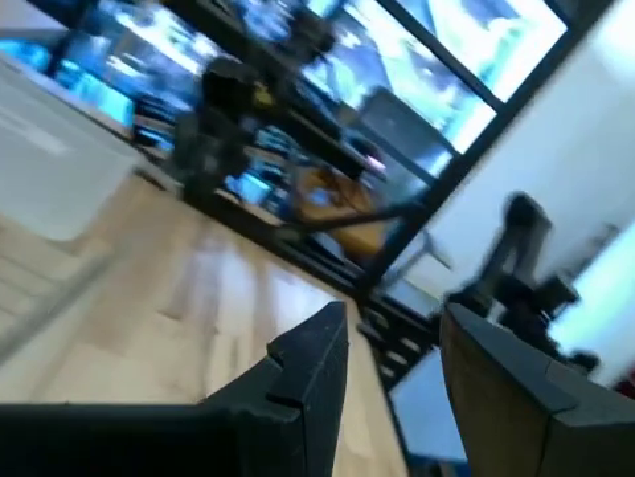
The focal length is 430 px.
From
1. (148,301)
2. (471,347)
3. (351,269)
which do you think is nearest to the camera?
(471,347)

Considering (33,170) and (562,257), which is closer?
(33,170)

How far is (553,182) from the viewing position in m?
2.83

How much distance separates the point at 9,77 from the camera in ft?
1.16

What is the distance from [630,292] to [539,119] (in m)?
1.43

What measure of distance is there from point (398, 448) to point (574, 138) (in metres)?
2.88

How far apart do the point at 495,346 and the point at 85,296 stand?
0.44 meters

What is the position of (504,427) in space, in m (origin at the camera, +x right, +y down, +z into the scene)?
(0.031, 0.032, 0.069)

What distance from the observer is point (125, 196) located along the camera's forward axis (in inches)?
24.51

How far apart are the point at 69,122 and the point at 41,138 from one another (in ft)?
0.09

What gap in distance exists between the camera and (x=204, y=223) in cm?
70.6

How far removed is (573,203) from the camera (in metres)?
2.87

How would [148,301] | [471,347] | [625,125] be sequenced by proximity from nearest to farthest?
[471,347] < [148,301] < [625,125]

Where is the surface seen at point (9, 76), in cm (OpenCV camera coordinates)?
(-24.1, -12.7, 35.3)

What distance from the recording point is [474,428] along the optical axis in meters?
0.08

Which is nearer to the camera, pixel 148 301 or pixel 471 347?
pixel 471 347

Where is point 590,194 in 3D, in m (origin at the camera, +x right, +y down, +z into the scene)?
(1.910, -0.310, 2.848)

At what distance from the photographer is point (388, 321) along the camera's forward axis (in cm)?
89.9

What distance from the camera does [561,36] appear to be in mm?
688

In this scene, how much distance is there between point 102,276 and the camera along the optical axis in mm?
468

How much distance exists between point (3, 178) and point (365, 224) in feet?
1.92

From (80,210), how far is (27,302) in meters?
0.09

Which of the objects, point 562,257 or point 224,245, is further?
point 562,257
